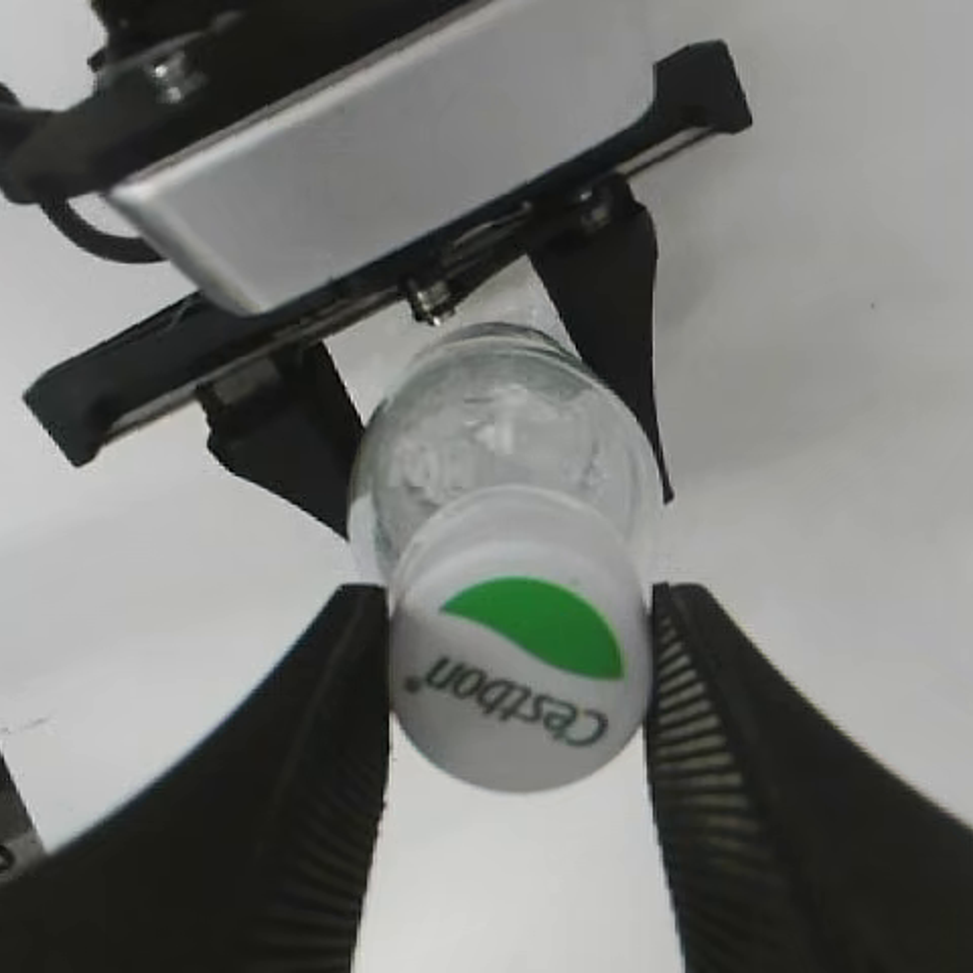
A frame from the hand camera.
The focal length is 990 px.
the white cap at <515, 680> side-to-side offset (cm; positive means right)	-0.1
